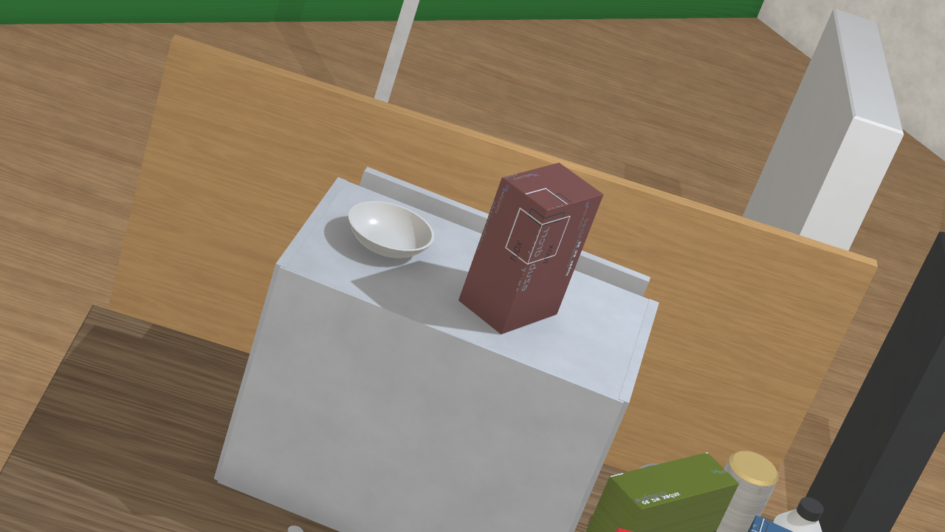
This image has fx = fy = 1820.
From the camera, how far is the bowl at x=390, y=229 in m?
2.11 m.

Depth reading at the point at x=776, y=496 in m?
3.67 m.

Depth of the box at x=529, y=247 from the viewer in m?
1.95 m.

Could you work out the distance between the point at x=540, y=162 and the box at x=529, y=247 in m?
0.49 m.

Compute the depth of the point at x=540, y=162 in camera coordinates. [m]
2.42 m.

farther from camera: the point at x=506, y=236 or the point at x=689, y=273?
The point at x=689, y=273.

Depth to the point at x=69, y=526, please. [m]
2.00 m.

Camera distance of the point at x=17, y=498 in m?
2.01 m.

